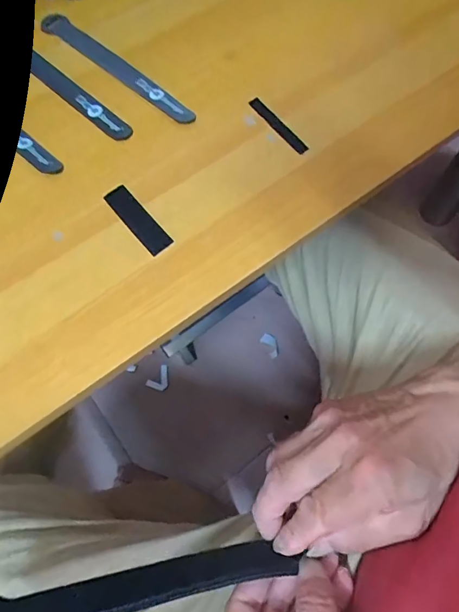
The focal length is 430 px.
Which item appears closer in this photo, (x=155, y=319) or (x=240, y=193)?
(x=155, y=319)

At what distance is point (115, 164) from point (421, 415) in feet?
0.94

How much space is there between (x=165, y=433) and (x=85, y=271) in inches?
20.37

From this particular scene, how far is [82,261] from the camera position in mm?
319

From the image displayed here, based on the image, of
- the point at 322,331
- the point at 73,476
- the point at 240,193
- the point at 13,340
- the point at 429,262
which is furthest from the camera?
the point at 73,476

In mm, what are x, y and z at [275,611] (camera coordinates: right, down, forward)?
(28, 182, 258)

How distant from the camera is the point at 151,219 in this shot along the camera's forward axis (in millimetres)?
330

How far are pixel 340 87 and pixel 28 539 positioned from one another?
43.9cm

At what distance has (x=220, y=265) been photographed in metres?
0.32

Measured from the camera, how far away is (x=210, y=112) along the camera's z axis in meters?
0.37

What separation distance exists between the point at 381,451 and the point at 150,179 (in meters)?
0.26

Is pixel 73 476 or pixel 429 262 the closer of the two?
pixel 429 262

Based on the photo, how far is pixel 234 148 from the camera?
0.35m

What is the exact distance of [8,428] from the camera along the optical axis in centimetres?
26.7

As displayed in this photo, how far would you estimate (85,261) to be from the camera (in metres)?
0.32

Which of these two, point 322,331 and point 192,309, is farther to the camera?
point 322,331

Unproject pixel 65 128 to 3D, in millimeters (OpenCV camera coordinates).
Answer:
(-137, -148, 361)

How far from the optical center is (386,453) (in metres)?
0.24

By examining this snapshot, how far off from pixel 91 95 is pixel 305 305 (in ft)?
0.91

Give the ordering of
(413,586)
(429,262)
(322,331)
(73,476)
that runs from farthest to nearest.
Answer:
1. (73,476)
2. (322,331)
3. (429,262)
4. (413,586)

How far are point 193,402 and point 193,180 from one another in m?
0.52

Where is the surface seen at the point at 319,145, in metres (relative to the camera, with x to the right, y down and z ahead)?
(0.074, -0.131, 0.353)

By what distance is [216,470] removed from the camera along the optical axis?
0.76m
